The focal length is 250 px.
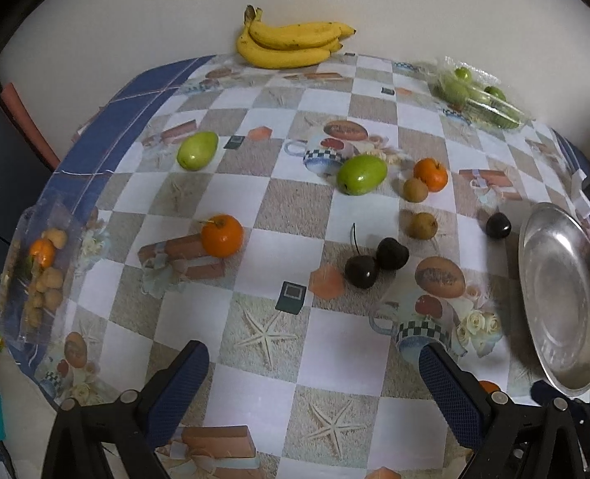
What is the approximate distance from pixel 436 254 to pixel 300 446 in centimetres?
20.4

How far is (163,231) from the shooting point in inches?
9.45

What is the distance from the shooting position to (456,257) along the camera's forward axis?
0.207 meters

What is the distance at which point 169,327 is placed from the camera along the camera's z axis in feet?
0.638

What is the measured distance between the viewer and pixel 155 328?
0.638 ft

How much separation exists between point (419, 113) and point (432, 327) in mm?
293

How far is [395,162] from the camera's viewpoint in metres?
0.261

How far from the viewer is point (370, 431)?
0.144 meters

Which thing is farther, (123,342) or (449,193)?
(449,193)

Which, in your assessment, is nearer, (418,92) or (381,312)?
(381,312)

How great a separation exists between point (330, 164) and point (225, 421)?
0.863ft

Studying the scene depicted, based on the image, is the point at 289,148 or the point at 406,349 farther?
the point at 289,148

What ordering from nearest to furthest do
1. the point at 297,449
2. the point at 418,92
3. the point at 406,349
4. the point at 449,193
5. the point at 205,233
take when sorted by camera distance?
1. the point at 297,449
2. the point at 406,349
3. the point at 205,233
4. the point at 449,193
5. the point at 418,92

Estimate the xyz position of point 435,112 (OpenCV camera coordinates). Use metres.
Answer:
(0.205, -0.199, 0.306)

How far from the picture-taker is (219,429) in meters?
0.151

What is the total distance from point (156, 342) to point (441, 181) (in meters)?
0.313

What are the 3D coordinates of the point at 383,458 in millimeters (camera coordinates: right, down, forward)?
(66, 165, 130)

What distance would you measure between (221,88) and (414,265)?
396 mm

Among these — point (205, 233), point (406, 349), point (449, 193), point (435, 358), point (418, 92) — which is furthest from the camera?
point (418, 92)

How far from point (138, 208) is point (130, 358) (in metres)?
0.168

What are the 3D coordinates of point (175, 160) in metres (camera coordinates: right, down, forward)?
(-0.152, -0.104, 0.288)

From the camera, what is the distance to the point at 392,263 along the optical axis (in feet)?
0.628

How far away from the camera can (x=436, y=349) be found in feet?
0.291
